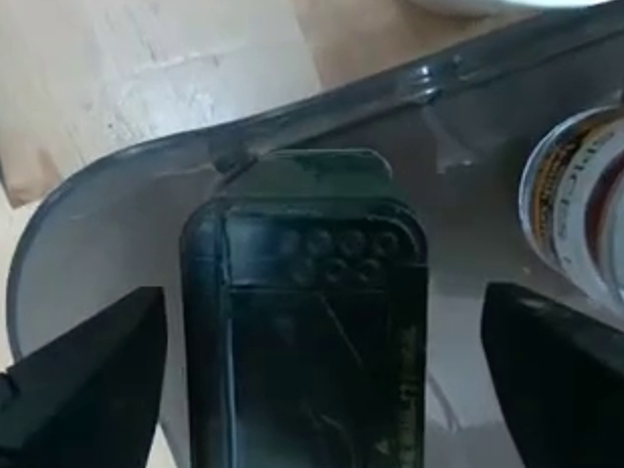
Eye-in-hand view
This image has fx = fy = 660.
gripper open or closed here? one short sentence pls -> The gripper is open, with its two fingers spread wide apart.
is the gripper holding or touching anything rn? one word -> Nothing
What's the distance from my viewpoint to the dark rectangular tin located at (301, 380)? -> 85 millimetres
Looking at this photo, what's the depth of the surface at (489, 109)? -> 158 millimetres
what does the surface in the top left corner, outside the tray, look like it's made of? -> It looks like light-coloured wood or a wood-effect laminate.
